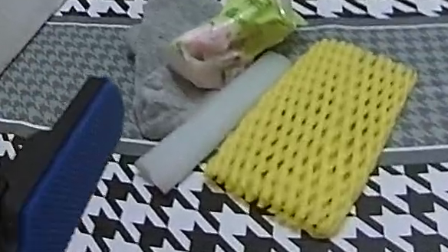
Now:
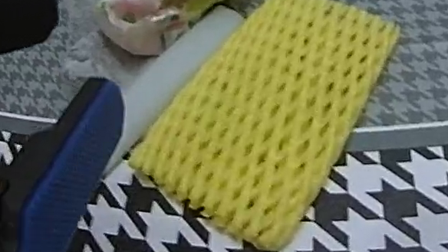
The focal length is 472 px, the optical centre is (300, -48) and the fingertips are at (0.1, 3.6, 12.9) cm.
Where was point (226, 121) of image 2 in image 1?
[286, 140]
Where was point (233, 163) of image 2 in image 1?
[293, 171]
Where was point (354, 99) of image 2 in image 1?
[384, 125]
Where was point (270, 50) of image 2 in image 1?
[318, 86]
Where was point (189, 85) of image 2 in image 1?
[252, 112]
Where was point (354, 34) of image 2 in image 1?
[382, 76]
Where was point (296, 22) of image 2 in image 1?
[337, 66]
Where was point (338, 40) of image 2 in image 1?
[371, 80]
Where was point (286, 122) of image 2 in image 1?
[333, 141]
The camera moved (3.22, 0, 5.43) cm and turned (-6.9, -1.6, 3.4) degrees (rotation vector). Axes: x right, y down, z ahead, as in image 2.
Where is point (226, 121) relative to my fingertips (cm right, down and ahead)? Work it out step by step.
Match in image 1: (286, 140)
Lens distortion: noticeable, but triangulation still works here
With the camera's turn undone = (286, 140) rotated by (6.9, 1.6, -3.4) degrees = (309, 77)
Disparity in x = 309 − 226 = 83 px
Pixels from centre = 309 − 300 = 9 px
Depth = (focal length × move right − pixels from centre × move ahead) / disparity = (472 × 3.22 − 9 × 5.43) / 83 = (1519.84 − 48.87) / 83 = 1470.97 / 83 = 17.7 cm
Right of the camera ≈ -2.9 cm
Down from the camera ≈ 6.7 cm
From the fingertips = (right, down, depth) − fingertips = (-2.9, 6.7, 17.7) − (0.1, 3.6, 12.9) = (-3.0, 3.1, 4.8) cm
Would the fingertips close on that exact spot? no
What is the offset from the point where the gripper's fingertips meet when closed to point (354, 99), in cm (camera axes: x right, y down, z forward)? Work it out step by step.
Match in image 1: (384, 125)
Lens distortion: too large to triangulate
Estimated depth ≈ 17.7 cm
Right of the camera ≈ 2.1 cm
Down from the camera ≈ 5.7 cm
From the fingertips = (right, down, depth) − fingertips = (2.1, 5.7, 17.7) − (0.1, 3.6, 12.9) = (2.0, 2.1, 4.8) cm
Would the fingertips close on that exact spot? no
